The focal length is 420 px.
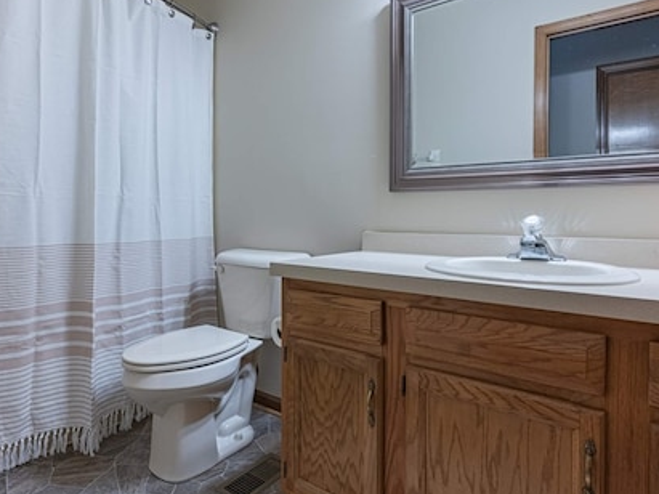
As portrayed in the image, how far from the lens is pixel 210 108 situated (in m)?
2.19

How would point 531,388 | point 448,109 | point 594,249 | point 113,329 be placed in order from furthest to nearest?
1. point 113,329
2. point 448,109
3. point 594,249
4. point 531,388

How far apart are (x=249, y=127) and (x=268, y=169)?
0.26 meters

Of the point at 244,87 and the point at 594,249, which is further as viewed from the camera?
the point at 244,87

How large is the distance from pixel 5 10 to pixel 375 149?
4.69 ft

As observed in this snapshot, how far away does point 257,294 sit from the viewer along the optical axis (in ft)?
6.01

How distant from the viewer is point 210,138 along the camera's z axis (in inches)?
86.4

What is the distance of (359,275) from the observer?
43.9 inches

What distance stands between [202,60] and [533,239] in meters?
1.80

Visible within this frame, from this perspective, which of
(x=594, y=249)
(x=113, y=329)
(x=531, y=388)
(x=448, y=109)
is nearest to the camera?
(x=531, y=388)

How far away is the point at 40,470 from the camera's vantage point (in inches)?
61.9

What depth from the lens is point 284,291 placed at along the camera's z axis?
1311mm

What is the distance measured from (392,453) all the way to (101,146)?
60.6 inches

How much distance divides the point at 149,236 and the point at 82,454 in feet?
3.00

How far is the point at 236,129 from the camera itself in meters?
2.12

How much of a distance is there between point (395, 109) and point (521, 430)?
3.63 feet

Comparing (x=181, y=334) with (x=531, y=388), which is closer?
(x=531, y=388)

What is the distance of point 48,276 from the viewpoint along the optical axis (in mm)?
1573

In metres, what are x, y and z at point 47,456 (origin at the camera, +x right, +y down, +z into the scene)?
(-1.12, 0.82, 1.65)

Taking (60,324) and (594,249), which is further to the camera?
(60,324)

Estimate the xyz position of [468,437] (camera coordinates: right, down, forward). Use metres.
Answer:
(0.31, 0.42, 1.00)

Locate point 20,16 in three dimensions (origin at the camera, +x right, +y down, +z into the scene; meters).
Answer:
(-1.12, -0.83, 1.40)

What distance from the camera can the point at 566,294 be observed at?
846 millimetres
